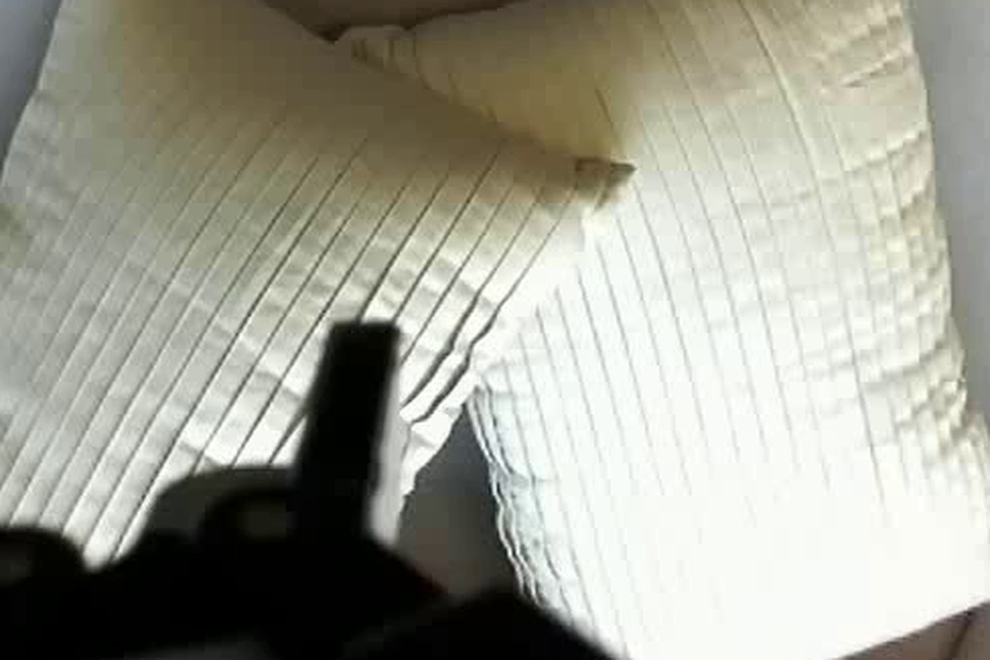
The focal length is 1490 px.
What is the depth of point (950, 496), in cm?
75.6
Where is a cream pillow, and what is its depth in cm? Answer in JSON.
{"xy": [729, 427], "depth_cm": 69.8}
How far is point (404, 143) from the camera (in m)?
0.64
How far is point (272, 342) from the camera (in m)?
0.63
